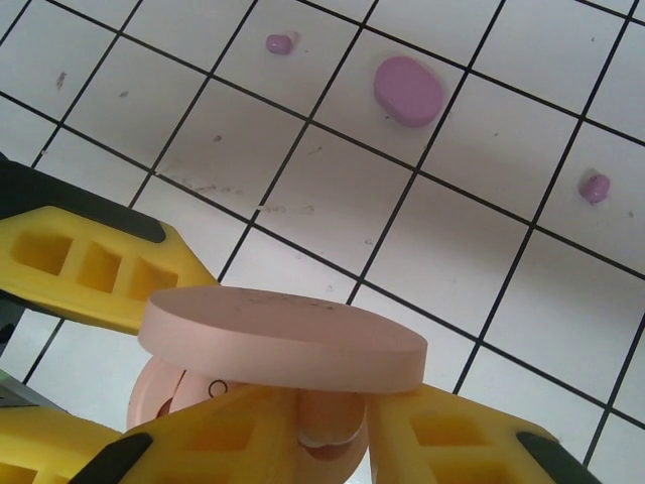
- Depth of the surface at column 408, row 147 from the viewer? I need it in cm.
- 33 centimetres from the camera.
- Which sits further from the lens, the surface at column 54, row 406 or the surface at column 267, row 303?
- Looks like the surface at column 54, row 406.
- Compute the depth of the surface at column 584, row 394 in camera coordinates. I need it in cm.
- The camera is 29 centimetres from the surface at column 584, row 394.
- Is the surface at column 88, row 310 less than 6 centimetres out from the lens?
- no
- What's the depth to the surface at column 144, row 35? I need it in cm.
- I'd say 36 centimetres.
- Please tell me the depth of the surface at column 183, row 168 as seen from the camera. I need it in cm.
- Depth: 34 centimetres.
